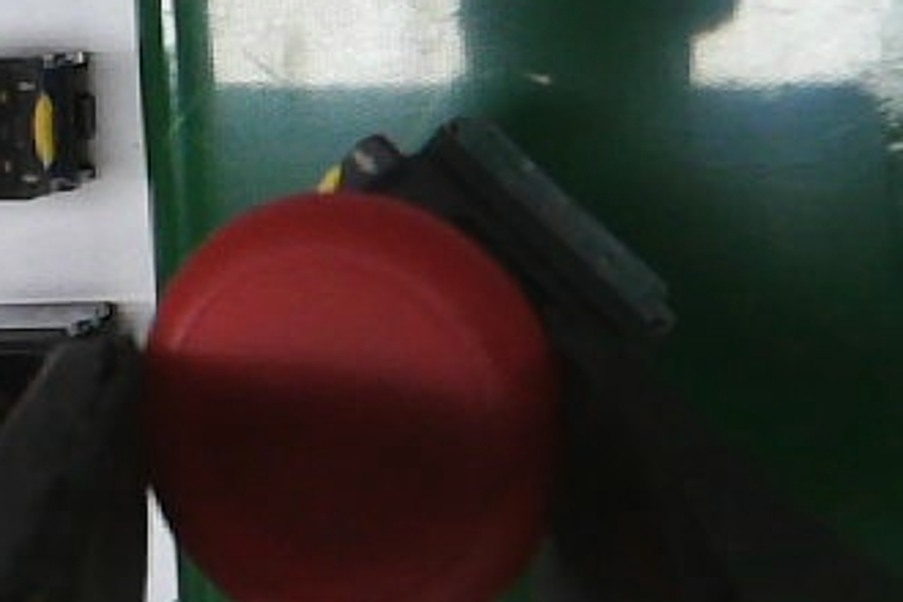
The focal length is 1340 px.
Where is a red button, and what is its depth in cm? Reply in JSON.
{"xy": [348, 368], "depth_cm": 11.4}
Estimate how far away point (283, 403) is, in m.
0.12
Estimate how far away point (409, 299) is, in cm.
11.3
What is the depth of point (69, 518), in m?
0.09
